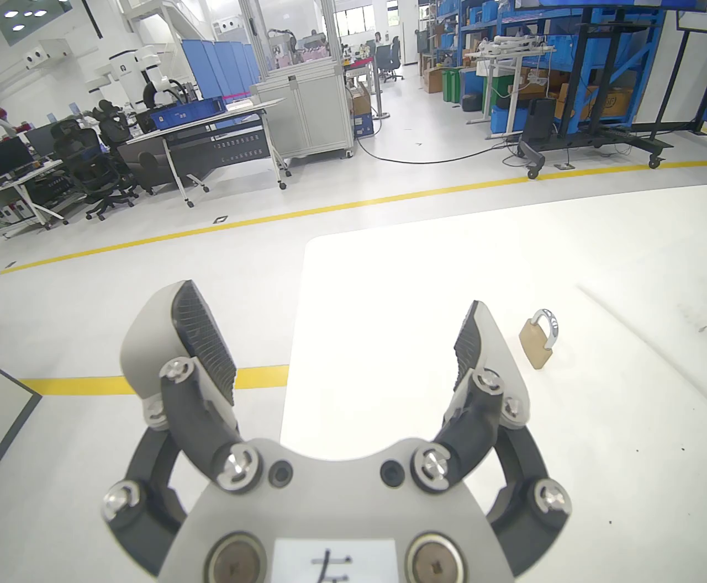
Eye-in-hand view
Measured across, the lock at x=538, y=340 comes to 3.7 cm.
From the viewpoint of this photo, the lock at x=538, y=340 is 27.3 cm away.
